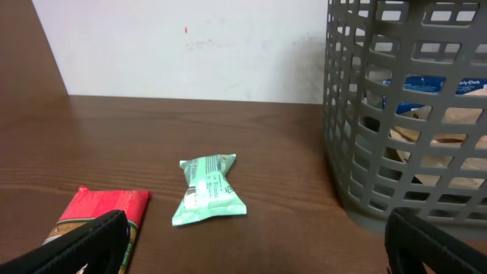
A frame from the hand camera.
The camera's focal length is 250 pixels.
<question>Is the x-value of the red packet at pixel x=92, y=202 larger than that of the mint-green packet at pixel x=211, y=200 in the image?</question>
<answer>no</answer>
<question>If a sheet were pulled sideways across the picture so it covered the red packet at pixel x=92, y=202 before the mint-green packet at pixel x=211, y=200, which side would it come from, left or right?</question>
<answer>left</answer>
